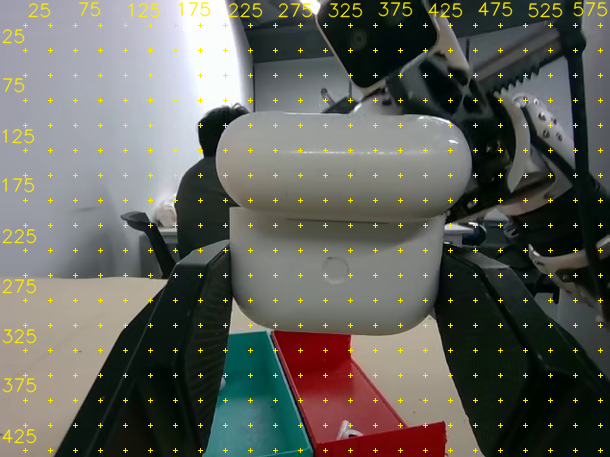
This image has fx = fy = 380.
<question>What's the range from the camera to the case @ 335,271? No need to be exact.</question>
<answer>The estimated depth of the case @ 335,271 from the camera is 0.09 m.</answer>
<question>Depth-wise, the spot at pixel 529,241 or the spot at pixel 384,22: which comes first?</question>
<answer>Of the spot at pixel 529,241 and the spot at pixel 384,22, the lower depth value goes to the spot at pixel 384,22.</answer>
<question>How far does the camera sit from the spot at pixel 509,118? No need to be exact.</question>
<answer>In this image, the depth of the spot at pixel 509,118 is roughly 0.14 m.</answer>
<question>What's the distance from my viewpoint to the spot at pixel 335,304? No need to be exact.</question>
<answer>The camera's distance to the spot at pixel 335,304 comes out to 0.09 m.</answer>
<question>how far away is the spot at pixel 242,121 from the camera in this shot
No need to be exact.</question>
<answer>The spot at pixel 242,121 appears at a camera distance of 0.08 m.</answer>
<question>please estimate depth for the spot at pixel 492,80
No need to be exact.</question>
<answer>The spot at pixel 492,80 lies at roughly 0.13 m from the camera.</answer>
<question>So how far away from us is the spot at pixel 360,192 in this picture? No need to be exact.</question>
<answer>From where the picture was taken, the spot at pixel 360,192 is about 0.07 m away.</answer>
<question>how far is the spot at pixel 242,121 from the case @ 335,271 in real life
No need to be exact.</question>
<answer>The case @ 335,271 and the spot at pixel 242,121 are 0.04 m apart.</answer>
